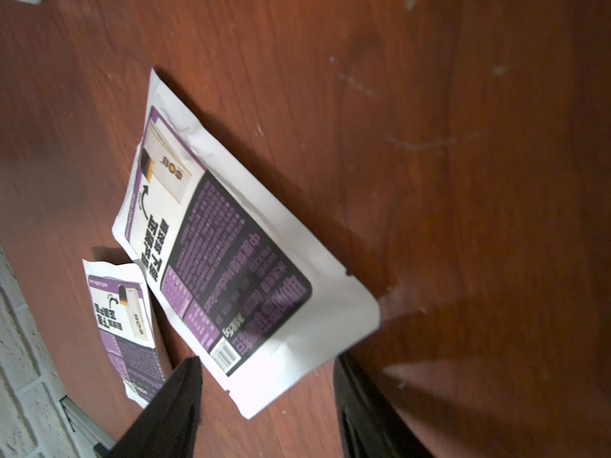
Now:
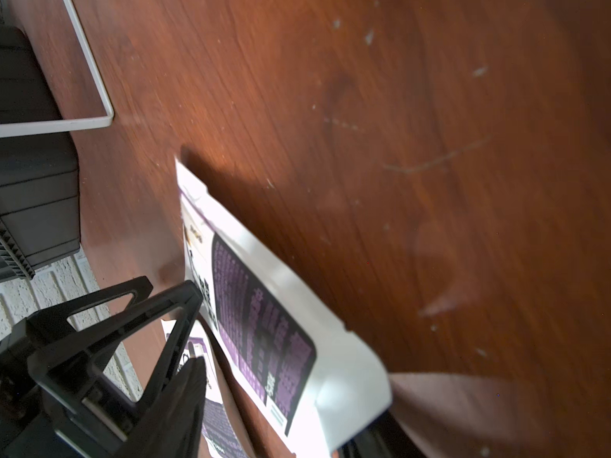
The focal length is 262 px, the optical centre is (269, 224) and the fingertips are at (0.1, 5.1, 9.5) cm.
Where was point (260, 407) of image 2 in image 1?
[198, 352]
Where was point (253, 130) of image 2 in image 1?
[254, 65]
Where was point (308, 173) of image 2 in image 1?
[307, 128]
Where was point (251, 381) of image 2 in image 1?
[200, 325]
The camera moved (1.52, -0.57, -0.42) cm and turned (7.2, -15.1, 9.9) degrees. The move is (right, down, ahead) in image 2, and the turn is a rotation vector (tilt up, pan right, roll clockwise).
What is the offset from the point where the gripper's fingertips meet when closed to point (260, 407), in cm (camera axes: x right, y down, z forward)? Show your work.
In image 1: (198, 352)
Lens distortion: small
With the camera's turn undone = (198, 352) rotated by (-7.2, 15.1, -9.9) degrees = (293, 397)
Disparity in x = 293 − 260 = 33 px
Pixels from centre = 293 − 269 = 24 px
Depth = (focal length × move right − pixels from centre × move ahead) ÷ disparity = (262 × 1.52 − 24 × (-0.42)) ÷ 33 = (398.24 − (-10.08)) ÷ 33 = 408.32 ÷ 33 = 12.4 cm
Right of the camera ≈ -0.4 cm
Down from the camera ≈ 8.1 cm
Offset = (right, down, depth) − fingertips = (-0.4, 8.1, 12.4) − (0.1, 5.1, 9.5) = (-0.5, 3.0, 2.9) cm
Would the fingertips close on that exact spot? no
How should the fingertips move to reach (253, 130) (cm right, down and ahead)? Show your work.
In image 1: (254, 65)
Lens distortion: small
With the camera's turn undone = (254, 65) rotated by (-7.2, 15.1, -9.9) degrees = (299, 105)
Disparity in x = 299 − 253 = 46 px
Pixels from centre = 299 − 269 = 30 px
Depth = (focal length × move right − pixels from centre × move ahead) ÷ disparity = (262 × 1.52 − 30 × (-0.42)) ÷ 46 = (398.24 − (-12.6)) ÷ 46 = 410.84 ÷ 46 = 8.9 cm
Right of the camera ≈ -0.5 cm
Down from the camera ≈ -3.0 cm
Offset = (right, down, depth) − fingertips = (-0.5, -3.0, 8.9) − (0.1, 5.1, 9.5) = (-0.6, -8.1, -0.6) cm
Would the fingertips close on that exact spot? no
